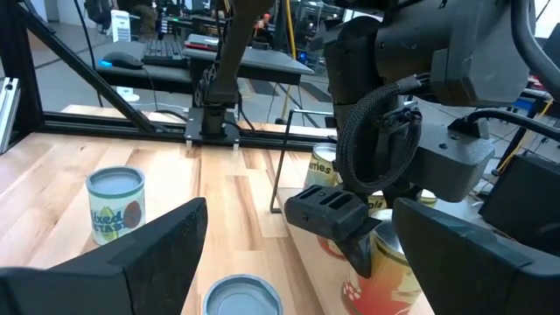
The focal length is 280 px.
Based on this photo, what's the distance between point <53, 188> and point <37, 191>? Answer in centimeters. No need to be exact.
2 cm.
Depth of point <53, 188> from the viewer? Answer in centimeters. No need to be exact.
43 cm.
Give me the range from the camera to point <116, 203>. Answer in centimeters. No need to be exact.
33 cm.
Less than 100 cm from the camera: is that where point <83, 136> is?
Yes.
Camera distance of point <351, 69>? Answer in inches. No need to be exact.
8 in.
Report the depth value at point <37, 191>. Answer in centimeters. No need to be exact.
42 cm.
